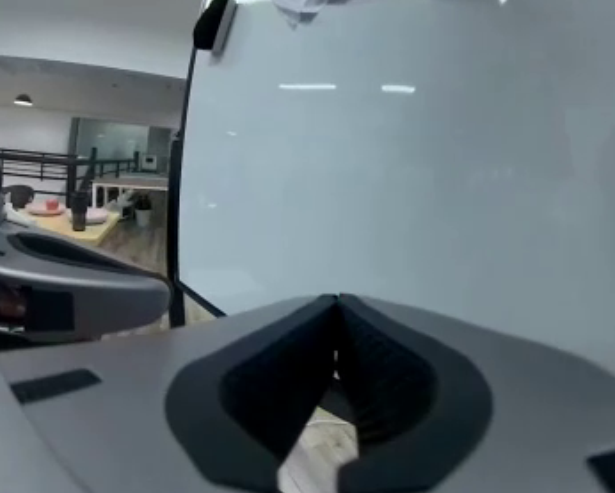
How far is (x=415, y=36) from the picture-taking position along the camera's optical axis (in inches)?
8.09

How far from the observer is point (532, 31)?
13.6cm

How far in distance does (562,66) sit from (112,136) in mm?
5495

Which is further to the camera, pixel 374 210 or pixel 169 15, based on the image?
pixel 169 15

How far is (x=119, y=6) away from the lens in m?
2.05

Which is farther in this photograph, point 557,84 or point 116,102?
point 116,102

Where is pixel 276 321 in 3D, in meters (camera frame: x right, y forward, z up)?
(-0.010, 0.093, -0.025)

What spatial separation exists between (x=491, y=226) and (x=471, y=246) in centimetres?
2.6

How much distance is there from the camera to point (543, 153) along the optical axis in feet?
0.55

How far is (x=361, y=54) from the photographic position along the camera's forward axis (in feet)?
0.81

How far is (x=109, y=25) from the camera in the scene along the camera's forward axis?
6.952ft

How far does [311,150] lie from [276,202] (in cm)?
9.3

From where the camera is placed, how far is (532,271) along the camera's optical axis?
19.5 cm

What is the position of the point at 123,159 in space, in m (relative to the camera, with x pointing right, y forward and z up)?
(-3.302, 4.137, 1.330)

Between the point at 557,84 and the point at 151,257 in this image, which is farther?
the point at 151,257

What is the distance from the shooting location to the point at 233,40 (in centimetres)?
38.8

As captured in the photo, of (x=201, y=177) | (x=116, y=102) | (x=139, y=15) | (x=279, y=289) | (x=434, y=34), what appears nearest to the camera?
(x=434, y=34)

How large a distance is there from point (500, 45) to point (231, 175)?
413 mm

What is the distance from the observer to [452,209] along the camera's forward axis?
22.9 centimetres

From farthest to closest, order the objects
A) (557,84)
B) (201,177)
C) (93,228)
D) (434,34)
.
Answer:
(93,228) > (201,177) > (434,34) > (557,84)

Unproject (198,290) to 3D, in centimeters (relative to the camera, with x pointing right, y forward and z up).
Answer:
(-22.4, 56.0, -9.8)

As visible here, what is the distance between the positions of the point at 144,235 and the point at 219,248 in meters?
3.98

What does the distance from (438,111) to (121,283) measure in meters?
0.28
